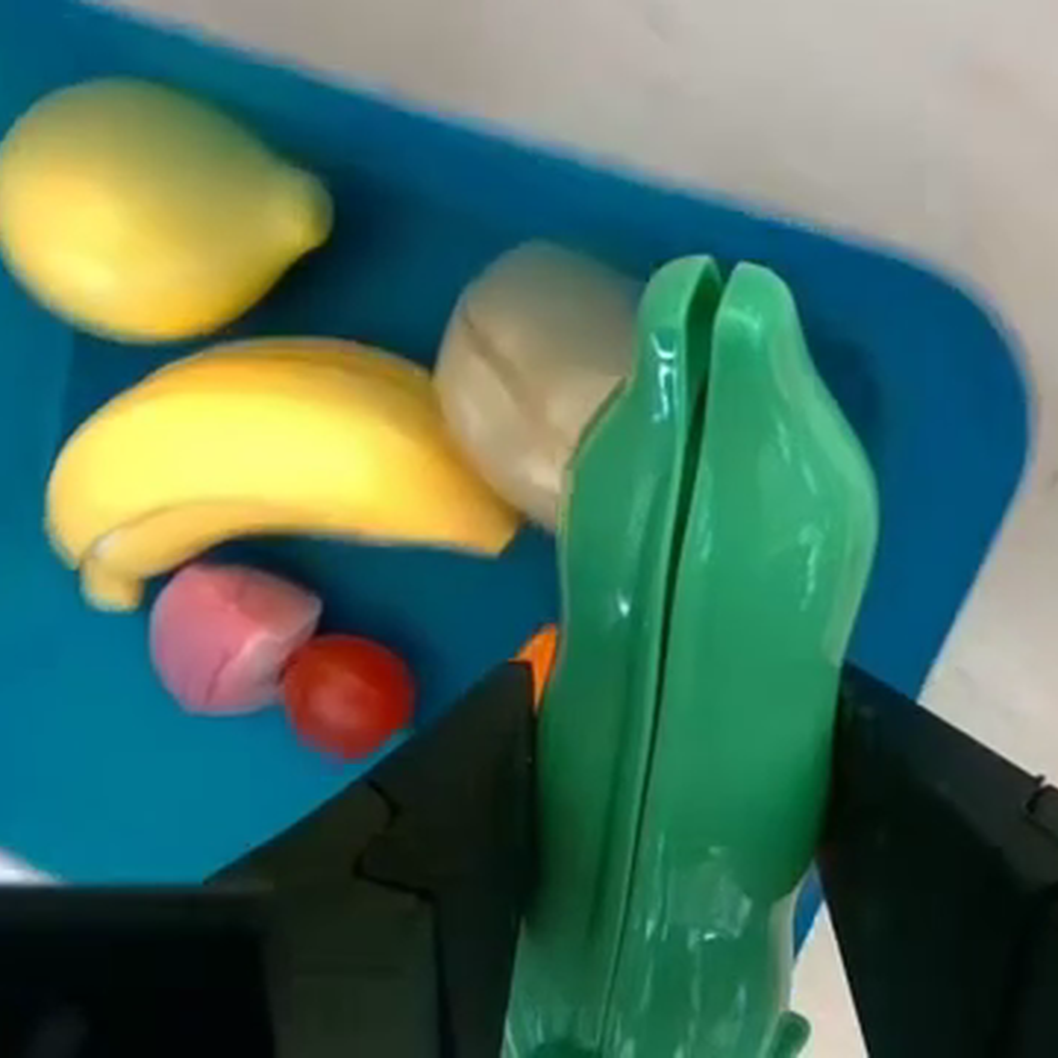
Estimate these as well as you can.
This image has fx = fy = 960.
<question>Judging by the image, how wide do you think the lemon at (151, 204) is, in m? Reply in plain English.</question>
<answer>The lemon at (151, 204) has a width of 0.047 metres.</answer>
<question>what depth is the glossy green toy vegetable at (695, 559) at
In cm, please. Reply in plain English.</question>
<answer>The camera sees the glossy green toy vegetable at (695, 559) at a depth of 7.5 centimetres.</answer>
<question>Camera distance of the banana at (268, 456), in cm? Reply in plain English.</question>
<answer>The estimated depth of the banana at (268, 456) from the camera is 16.1 centimetres.</answer>
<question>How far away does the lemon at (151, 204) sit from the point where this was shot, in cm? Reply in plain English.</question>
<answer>The distance from the camera to the lemon at (151, 204) is 15.1 centimetres.</answer>
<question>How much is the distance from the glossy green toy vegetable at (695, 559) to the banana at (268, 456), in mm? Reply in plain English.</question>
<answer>distance from the glossy green toy vegetable at (695, 559) to the banana at (268, 456) is roughly 107 millimetres</answer>
